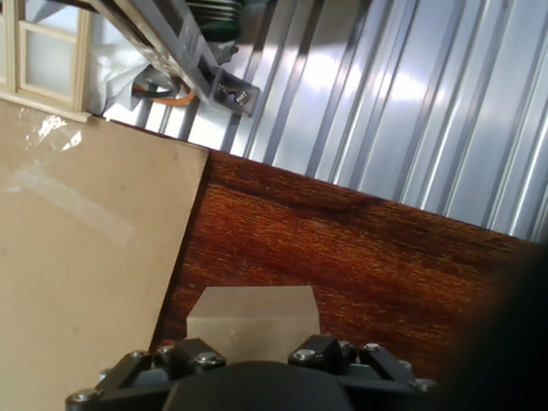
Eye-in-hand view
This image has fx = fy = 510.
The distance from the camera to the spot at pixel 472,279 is forty-five centimetres.
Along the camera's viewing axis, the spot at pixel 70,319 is forty-five centimetres out.
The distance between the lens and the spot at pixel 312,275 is forty-six centimetres.
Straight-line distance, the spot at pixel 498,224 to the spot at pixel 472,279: five centimetres.
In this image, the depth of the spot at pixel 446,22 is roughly forty-six centimetres.
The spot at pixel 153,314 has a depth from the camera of forty-five centimetres.
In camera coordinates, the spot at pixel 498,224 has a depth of forty-six centimetres.
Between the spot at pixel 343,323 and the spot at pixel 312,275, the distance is five centimetres.
